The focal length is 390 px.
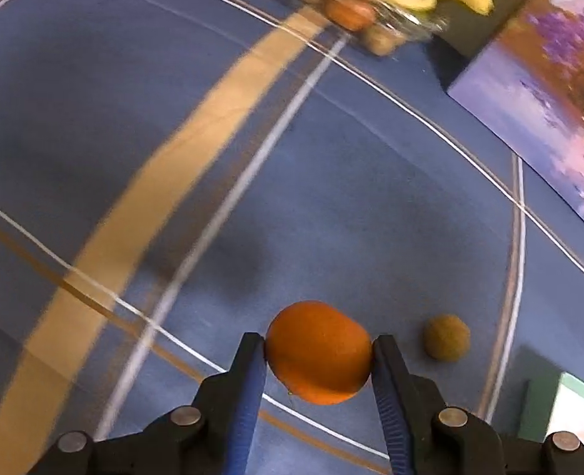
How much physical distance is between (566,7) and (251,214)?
298 mm

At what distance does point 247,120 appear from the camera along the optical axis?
0.693 feet

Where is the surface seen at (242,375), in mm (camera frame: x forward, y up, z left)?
(90, -34, 12)

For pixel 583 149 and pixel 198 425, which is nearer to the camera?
pixel 198 425

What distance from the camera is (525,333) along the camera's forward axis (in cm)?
23.3

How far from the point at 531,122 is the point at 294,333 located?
1.033 ft

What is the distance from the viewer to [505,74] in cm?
27.3

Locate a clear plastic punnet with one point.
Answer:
(408, 22)

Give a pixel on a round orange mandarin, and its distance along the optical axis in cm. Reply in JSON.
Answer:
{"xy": [319, 353], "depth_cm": 10.4}

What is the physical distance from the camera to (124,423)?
13.4 centimetres

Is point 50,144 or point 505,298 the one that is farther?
point 505,298

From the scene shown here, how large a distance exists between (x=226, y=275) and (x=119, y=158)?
0.261 feet

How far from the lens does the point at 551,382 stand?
0.652 feet

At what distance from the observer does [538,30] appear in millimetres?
234

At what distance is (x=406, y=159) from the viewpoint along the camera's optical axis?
247mm

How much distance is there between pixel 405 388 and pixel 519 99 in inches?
12.16

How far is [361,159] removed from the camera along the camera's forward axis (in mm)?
231

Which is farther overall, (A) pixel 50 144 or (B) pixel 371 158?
(B) pixel 371 158

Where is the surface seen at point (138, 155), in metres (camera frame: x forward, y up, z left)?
(0.179, 0.041, 0.077)
